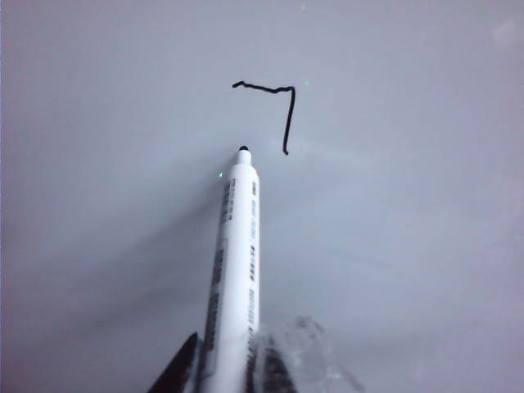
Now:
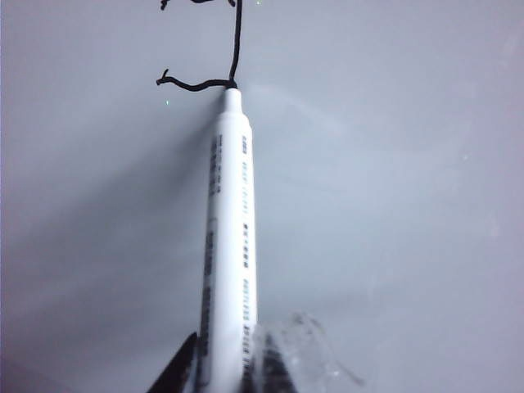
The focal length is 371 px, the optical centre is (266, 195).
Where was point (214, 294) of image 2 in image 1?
moved
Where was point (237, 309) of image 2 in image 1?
moved
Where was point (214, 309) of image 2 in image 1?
moved
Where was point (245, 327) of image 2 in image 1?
moved
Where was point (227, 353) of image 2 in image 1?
moved
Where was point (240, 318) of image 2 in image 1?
moved
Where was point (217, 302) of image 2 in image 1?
moved
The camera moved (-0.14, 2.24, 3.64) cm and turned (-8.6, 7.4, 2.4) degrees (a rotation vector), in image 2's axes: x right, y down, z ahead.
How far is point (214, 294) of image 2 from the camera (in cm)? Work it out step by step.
In image 1: it moved, so can't triangulate
Depth by eye ~ 9.9 cm
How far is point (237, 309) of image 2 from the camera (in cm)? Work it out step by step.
In image 1: it moved, so can't triangulate
Depth by eye ~ 9.7 cm
